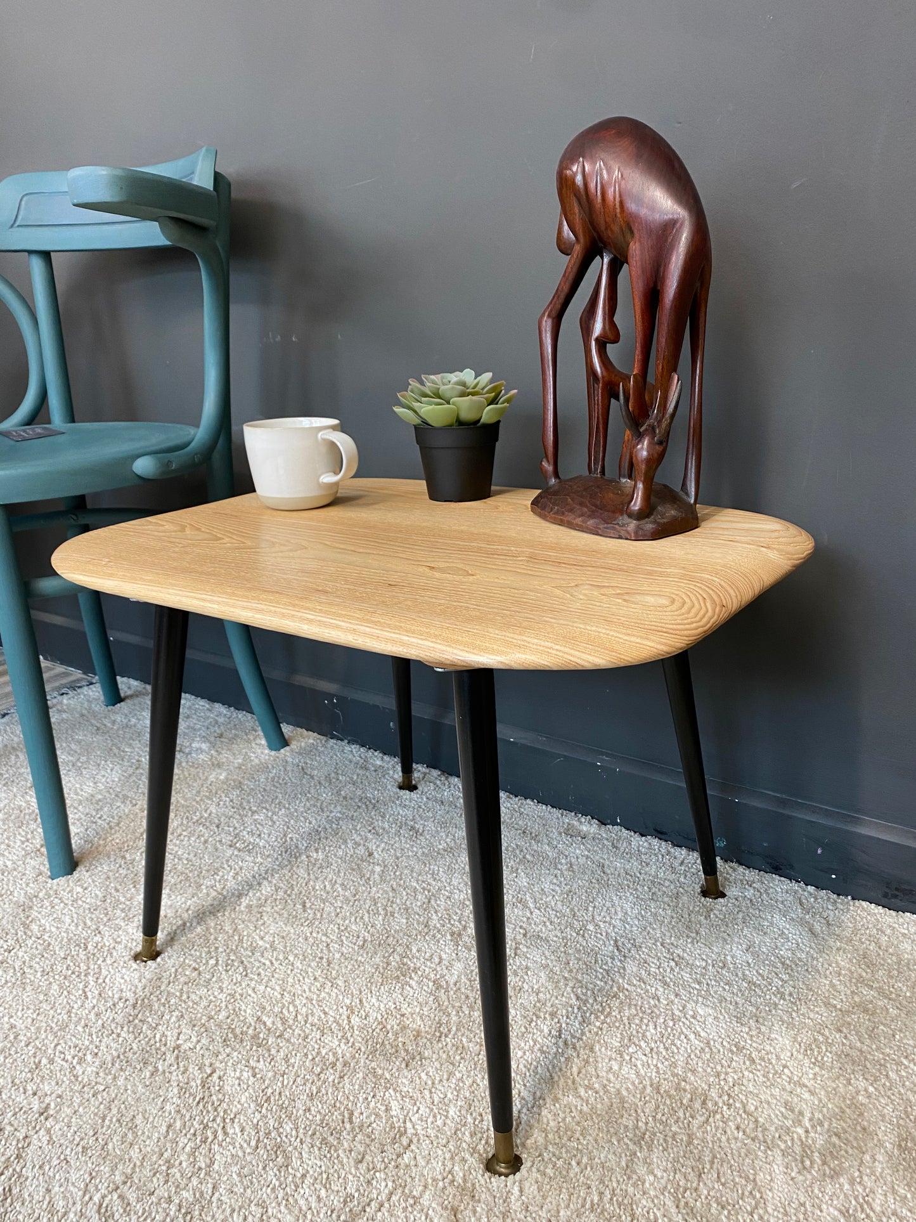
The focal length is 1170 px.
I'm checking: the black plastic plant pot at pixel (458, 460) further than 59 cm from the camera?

Yes

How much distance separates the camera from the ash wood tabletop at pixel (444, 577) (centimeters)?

~78.6 cm

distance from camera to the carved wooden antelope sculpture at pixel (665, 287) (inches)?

~32.8 in

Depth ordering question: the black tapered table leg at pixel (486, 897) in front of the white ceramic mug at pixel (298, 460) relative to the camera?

Yes

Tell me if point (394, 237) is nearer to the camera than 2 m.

Yes

